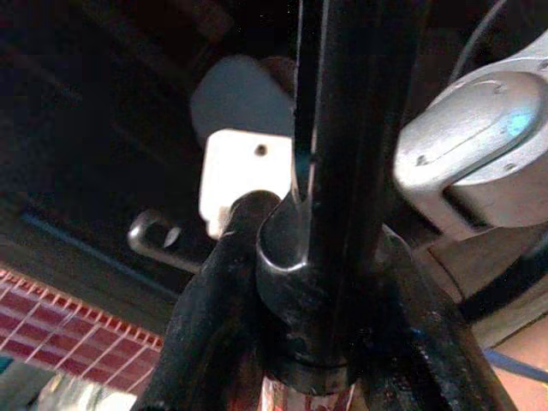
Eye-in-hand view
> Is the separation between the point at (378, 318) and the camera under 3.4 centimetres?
no
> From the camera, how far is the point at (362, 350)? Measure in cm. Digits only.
6.6
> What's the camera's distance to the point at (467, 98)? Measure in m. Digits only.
0.165
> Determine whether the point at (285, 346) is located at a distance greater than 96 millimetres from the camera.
no
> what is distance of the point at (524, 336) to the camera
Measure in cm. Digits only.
83.1
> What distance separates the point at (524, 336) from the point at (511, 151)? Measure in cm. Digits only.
91.2
